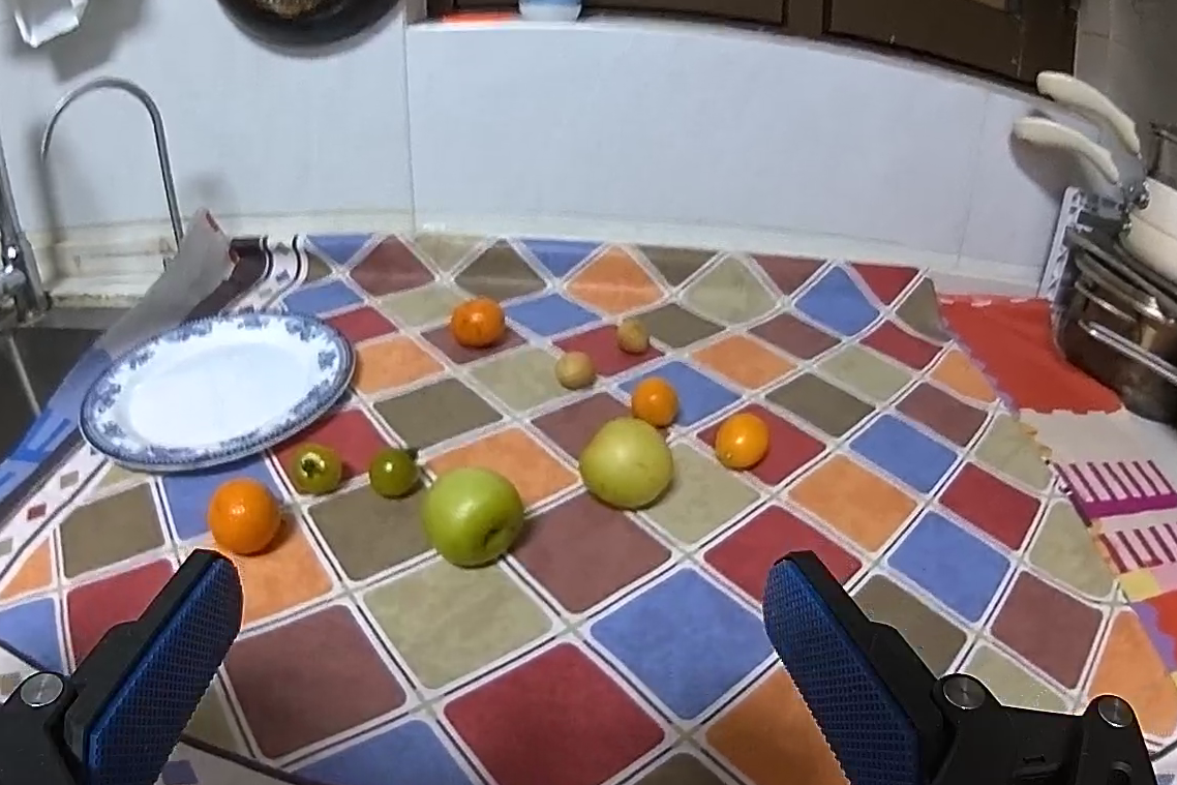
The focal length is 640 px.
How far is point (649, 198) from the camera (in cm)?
58.8
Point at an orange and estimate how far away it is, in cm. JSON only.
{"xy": [243, 513], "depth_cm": 30.3}
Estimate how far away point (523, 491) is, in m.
0.363
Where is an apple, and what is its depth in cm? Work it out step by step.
Location: (473, 509)
Edges: (425, 532), (521, 500)
Size in the image = sqrt((521 - 425)**2 + (532 - 500)**2) = 101 px
Actual size ~ 5.0 cm
Distance = focal length * actual size / size in the image = 640 * 5.0 / 101 = 31.7 cm
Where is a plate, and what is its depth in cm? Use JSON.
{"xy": [203, 396], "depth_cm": 44.4}
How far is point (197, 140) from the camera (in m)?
0.609
